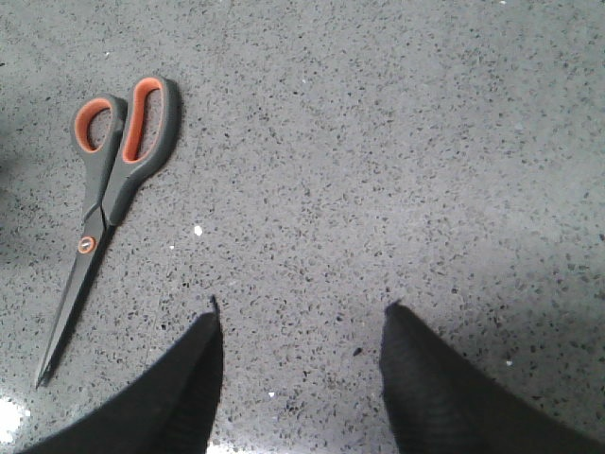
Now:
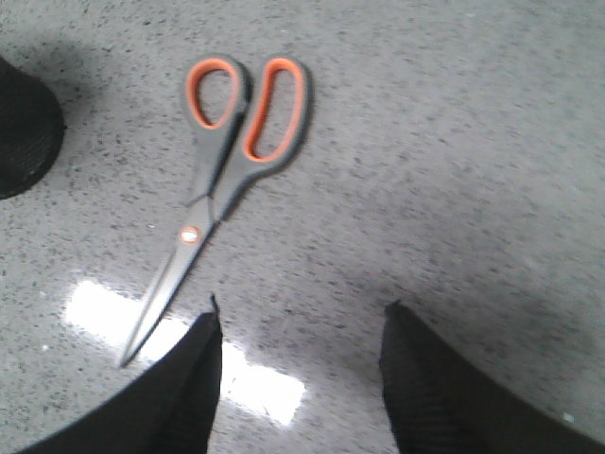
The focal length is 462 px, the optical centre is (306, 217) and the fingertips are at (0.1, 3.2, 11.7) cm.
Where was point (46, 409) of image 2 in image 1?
out of view
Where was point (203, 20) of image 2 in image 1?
[89, 79]
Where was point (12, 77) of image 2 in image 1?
out of view
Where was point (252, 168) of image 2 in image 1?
[132, 169]
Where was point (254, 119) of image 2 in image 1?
[129, 131]
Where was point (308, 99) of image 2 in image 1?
[177, 103]
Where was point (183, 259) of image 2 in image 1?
[83, 268]
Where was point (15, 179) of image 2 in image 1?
out of view
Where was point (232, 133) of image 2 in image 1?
[113, 149]
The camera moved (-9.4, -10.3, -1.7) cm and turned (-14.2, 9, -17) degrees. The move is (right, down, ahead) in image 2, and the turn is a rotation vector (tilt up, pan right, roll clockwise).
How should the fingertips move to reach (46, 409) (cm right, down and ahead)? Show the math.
Match in image 1: out of view, so can't triangulate
Depth by eye ≈ 25.5 cm
Right of the camera ≈ -14.2 cm
Down from the camera ≈ 10.5 cm
Offset = (right, down, depth) - fingertips = (-14.2, 10.5, 25.5) - (0.1, 3.2, 11.7) = (-14.3, 7.3, 13.8) cm
Would the fingertips close on that exact spot? no
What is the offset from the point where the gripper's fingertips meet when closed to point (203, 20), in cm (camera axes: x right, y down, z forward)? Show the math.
Match in image 1: (89, 79)
Lens distortion: small
With the camera's turn undone = (89, 79) rotated by (14.2, -9, 17) degrees = (37, -166)
Disparity in y = -166 - 20 = -186 px
Pixels from centre = -166 - 217 = -383 px
Depth = (focal length * move down - pixels from centre * move ahead) / disparity = (462 * (-10.3) - (-383) * (-1.7)) / (-186) = (-4758.6 - 651.1) / (-186) = -5409.7 / (-186) = 29.1 cm
Right of the camera = (x - centre x) * depth / focal length = (203 - 306) * 29.1 / 462 = -6.5 cm
Down from the camera = (y - centre y) * depth / focal length = (20 - 217) * 29.1 / 462 = -12.4 cm
Offset = (right, down, depth) - fingertips = (-6.5, -12.4, 29.1) - (0.1, 3.2, 11.7) = (-6.6, -15.6, 17.4) cm
Would the fingertips close on that exact spot? no
